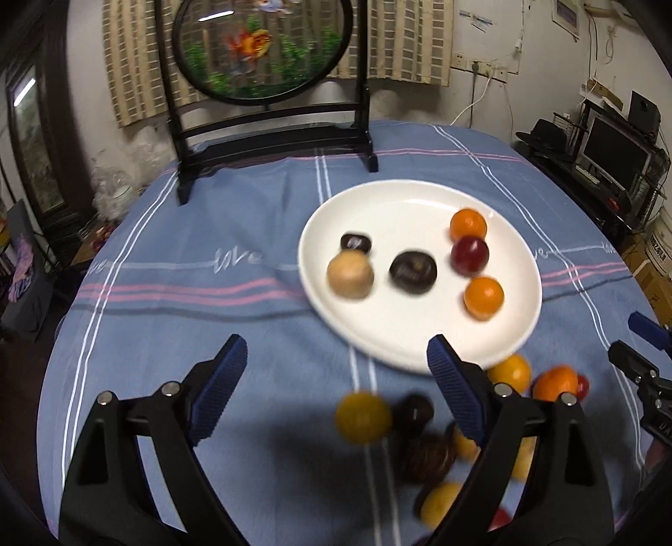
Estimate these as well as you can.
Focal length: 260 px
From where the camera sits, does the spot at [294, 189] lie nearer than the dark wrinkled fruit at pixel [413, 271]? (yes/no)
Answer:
No.
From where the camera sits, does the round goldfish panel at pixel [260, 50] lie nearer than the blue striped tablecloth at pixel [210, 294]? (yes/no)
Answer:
No.
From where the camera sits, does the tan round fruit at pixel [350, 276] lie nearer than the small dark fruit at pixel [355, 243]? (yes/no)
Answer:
Yes.
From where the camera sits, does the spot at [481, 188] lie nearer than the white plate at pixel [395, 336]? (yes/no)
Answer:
No.
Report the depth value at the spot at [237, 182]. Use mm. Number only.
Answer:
393
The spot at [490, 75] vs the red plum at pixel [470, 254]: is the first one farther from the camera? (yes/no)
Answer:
Yes.
